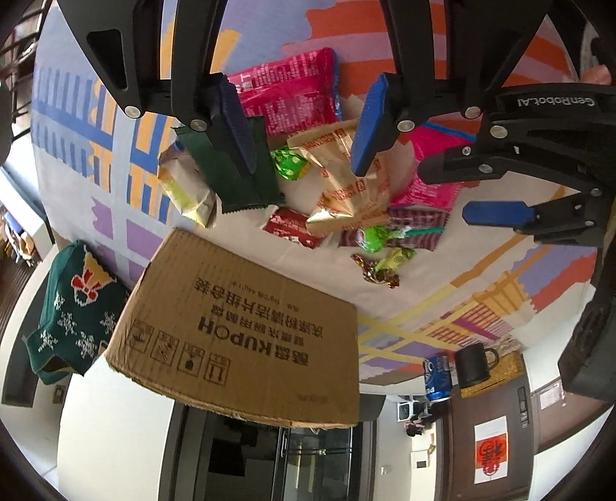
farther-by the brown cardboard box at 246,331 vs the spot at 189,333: 30mm
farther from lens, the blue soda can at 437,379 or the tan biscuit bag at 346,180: the blue soda can
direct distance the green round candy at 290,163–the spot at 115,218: 235mm
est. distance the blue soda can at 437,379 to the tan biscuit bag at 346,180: 498mm
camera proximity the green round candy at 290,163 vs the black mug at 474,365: the green round candy
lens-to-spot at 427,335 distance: 355mm
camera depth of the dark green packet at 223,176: 148mm
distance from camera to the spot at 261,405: 148mm
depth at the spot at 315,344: 215mm
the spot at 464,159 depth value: 89mm
